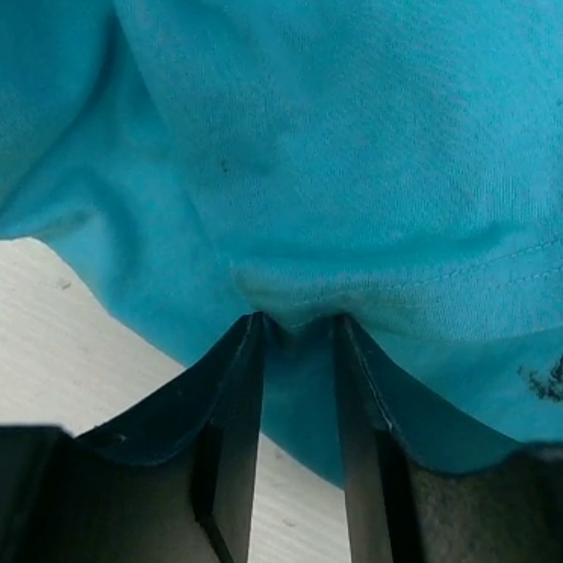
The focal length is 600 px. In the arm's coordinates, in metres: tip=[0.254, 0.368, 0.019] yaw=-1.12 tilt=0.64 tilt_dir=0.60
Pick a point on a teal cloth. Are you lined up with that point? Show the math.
Teal cloth: pixel (463, 115)
Going straight down, the gripper lands at: (297, 329)
Gap right in the image: about 0.036 m
Gap up in the image: about 0.052 m
Image right, in the arm's axes = (cos(yaw), sin(yaw)) = (cos(-1.12), sin(-1.12)) = (0.436, -0.900)
Image up, in the arm's axes = (-sin(yaw), cos(yaw)) = (0.900, 0.436)
Move = gap right * image right + gap up * image up = 0.036 * (0.436, -0.900) + 0.052 * (0.900, 0.436) = (0.062, -0.010) m
Goal = tip + move = (0.254, 0.368) + (0.062, -0.010) = (0.316, 0.358) m
Length of the move = sqrt(0.062^2 + (-0.010)^2) = 0.063 m
Lined up (within 0.02 m)? 0.063 >= 0.02, so no
